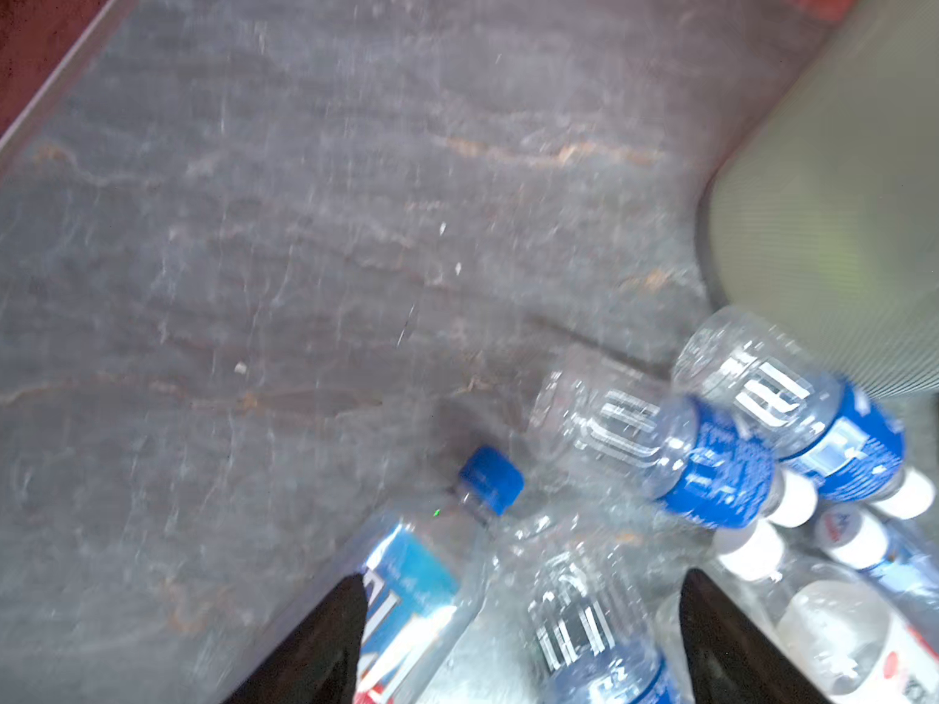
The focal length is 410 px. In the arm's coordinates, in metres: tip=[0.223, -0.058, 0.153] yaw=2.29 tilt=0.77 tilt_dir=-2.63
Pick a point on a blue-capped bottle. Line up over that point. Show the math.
Blue-capped bottle: at (411, 580)
Going straight down, the gripper lands at: (467, 534)
Offset right in the image: about -0.028 m
Offset up in the image: about -0.012 m
Image right, in the arm's axes = (cos(yaw), sin(yaw)) = (cos(2.29), sin(2.29)) = (-0.659, 0.752)
Image up, in the arm's axes = (-sin(yaw), cos(yaw)) = (-0.752, -0.659)
Move = offset right * image right + offset up * image up = -0.028 * (-0.659, 0.752) + (-0.012) * (-0.752, -0.659) = (0.027, -0.013) m
Goal = tip + move = (0.223, -0.058) + (0.027, -0.013) = (0.250, -0.071) m
Length of the move = sqrt(0.027^2 + (-0.013)^2) = 0.030 m
Lined up before the move (within 0.02 m)? 0.030 >= 0.02, so no
